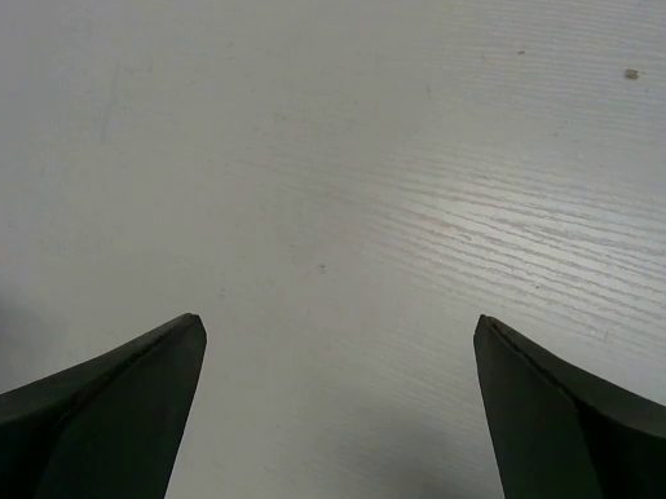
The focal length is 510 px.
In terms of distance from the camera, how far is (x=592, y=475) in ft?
0.24

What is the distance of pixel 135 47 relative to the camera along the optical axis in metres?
0.38

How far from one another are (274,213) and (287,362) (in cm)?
8.9

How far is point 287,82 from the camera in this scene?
0.32 meters

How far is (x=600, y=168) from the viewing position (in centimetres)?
23.9

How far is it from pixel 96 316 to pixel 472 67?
292 mm

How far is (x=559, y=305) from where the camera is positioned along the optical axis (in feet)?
0.77

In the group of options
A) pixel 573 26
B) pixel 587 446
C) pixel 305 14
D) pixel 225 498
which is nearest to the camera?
pixel 587 446

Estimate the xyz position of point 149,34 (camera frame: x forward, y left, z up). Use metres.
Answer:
(0.380, 0.133, 0.156)

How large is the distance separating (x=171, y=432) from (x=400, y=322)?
6.31 inches

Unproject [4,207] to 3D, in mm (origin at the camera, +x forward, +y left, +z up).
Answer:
(416, 262, 33)

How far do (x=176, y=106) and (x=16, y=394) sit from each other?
300 mm

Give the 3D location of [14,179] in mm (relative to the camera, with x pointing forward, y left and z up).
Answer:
(417, 253, 56)

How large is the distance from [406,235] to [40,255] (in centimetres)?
28.5

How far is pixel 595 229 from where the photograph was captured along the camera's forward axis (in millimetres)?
235

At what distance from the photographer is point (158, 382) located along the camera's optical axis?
0.12 m

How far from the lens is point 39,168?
40.6cm

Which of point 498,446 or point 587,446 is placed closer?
point 587,446

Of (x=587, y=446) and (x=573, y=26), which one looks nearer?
(x=587, y=446)

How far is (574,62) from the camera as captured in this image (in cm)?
25.3

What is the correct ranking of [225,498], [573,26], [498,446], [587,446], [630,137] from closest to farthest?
1. [587,446]
2. [498,446]
3. [630,137]
4. [573,26]
5. [225,498]

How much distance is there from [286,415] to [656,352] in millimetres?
191

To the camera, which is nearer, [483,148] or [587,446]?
[587,446]
